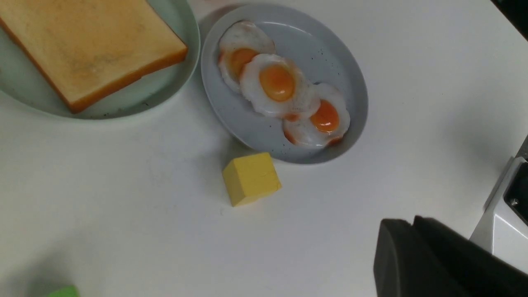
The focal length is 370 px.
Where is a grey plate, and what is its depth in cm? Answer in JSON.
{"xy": [308, 43], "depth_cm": 43.1}
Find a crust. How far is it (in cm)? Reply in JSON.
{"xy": [81, 104], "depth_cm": 29.9}
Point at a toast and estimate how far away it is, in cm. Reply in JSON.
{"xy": [96, 42], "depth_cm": 31.7}
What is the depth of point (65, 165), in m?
0.292
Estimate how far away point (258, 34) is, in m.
0.395
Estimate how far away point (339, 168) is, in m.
0.390
